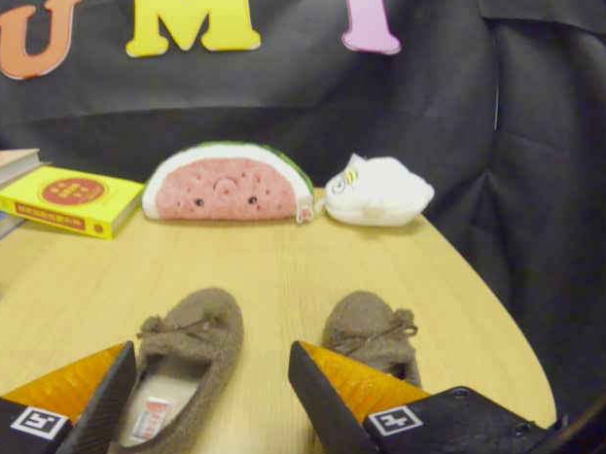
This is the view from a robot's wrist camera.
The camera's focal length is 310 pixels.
Of the watermelon plush at <228, 185> and the surface at <99, 147>, nearest the camera position is the watermelon plush at <228, 185>.
The direct distance between the white plush at <376, 192> and the yellow book at <72, 199> works out to 56.4 cm.
In camera coordinates, the yellow book at <72, 199> has a depth of 47.5 cm.
The camera is separated from the wooden bench at <269, 261> by 47.6 cm.
The distance of the wooden bench at <269, 261> from the watermelon plush at <228, 185> is about 16.7 cm.
Of the two, the surface at <135, 157> and the surface at <412, 256>, the one nearest the camera is the surface at <412, 256>.
The camera sees the white plush at <376, 192> at a depth of 53.2 cm.
